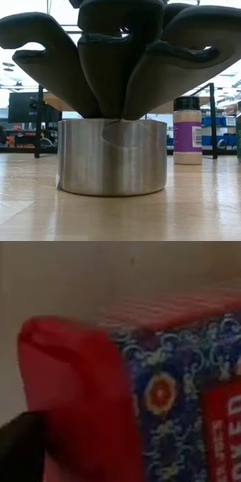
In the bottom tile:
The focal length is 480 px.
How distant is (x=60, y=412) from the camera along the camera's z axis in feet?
0.33

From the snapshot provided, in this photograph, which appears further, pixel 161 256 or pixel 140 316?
pixel 161 256

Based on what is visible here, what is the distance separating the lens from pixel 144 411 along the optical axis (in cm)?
9.0

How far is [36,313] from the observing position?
0.17 m

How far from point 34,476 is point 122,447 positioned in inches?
0.77

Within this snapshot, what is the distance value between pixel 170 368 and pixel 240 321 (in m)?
0.02

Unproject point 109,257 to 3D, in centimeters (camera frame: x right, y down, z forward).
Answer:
(-0.4, -3.4, 15.8)

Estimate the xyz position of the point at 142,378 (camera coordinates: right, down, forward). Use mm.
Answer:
(4, 3, 88)

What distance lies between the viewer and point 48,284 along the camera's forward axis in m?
0.17

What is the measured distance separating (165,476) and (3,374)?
10.1 centimetres

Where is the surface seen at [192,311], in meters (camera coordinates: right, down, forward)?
(0.015, -0.010, 0.100)

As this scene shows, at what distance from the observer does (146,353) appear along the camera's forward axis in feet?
0.29

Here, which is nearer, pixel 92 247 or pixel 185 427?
pixel 185 427

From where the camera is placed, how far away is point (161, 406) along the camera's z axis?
0.09 metres

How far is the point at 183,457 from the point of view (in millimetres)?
95

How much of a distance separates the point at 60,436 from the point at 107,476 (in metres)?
0.02

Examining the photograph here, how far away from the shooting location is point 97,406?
0.292ft

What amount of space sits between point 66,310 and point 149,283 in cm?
3.1

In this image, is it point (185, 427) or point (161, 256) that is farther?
point (161, 256)

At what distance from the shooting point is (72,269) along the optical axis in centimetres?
16.2

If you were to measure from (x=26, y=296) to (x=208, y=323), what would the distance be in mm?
89
